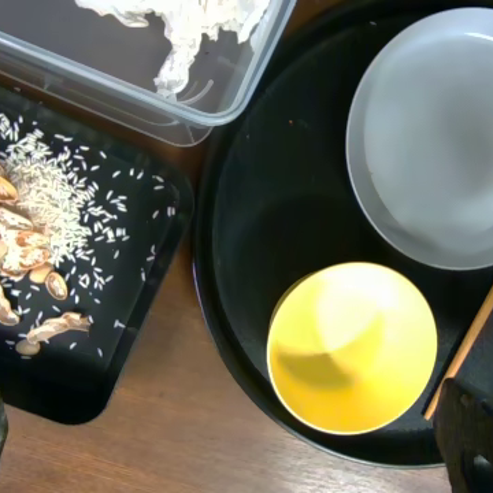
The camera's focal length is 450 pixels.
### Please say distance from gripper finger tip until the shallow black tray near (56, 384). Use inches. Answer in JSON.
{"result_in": 10.5}

